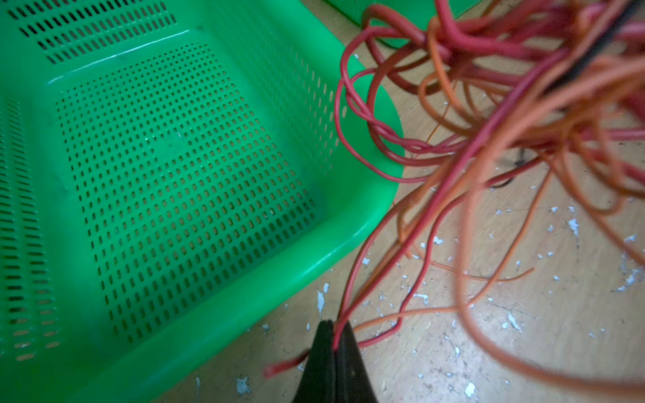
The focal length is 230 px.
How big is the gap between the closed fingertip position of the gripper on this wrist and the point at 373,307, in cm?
8.2

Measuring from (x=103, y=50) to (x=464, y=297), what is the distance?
42.2 centimetres

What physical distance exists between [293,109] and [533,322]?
0.775 feet

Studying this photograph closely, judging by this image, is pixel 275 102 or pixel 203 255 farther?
pixel 275 102

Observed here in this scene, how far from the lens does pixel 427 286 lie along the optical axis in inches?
6.77

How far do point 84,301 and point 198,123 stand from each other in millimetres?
160

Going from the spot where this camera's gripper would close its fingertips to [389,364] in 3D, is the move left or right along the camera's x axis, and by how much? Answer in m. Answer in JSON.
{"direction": "right", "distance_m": 0.040}

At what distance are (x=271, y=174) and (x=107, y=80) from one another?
21.6 centimetres

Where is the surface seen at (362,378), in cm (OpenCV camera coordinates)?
(0.9, 4.7, 6.5)

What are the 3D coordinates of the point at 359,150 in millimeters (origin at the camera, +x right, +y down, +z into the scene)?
(17, -29, 131)

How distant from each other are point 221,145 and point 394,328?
8.19 inches

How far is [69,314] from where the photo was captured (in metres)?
0.155

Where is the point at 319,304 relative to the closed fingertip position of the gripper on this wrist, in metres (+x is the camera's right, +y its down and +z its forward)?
(-0.008, 0.020, 0.073)

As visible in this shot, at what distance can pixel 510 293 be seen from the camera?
0.557 ft

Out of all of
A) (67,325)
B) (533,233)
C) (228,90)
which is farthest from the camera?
(228,90)

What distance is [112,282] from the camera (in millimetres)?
170

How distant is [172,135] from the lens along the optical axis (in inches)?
8.57

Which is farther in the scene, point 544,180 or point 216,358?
point 544,180

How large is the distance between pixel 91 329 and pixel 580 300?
35.2 cm

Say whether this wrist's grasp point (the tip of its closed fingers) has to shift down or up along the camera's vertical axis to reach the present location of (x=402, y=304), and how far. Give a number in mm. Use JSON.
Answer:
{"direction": "down", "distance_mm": 19}

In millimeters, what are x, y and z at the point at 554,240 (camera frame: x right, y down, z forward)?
(183, 28, 184)

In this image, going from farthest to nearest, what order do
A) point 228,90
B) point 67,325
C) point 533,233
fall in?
point 228,90 > point 533,233 > point 67,325

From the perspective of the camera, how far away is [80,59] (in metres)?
0.243

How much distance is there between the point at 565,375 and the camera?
15.1 centimetres

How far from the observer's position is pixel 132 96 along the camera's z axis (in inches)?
9.22

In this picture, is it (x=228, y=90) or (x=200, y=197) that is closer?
(x=200, y=197)

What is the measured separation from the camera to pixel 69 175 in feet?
0.660
